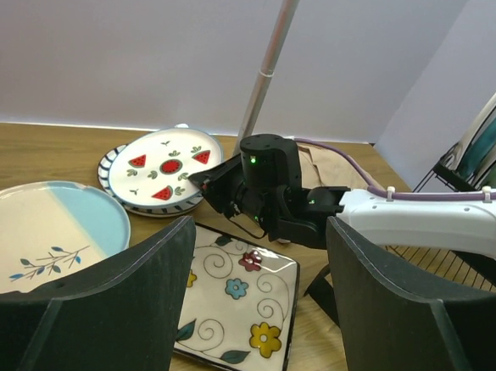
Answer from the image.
Left/right offset of the floral plate near (236, 323) with respect to the end effector (cm)?
Answer: Maybe 4.7 centimetres left.
Robot self-check: advance 3 centimetres in gripper direction; still short of the floral plate near (236, 323)? Yes or no?
Answer: yes
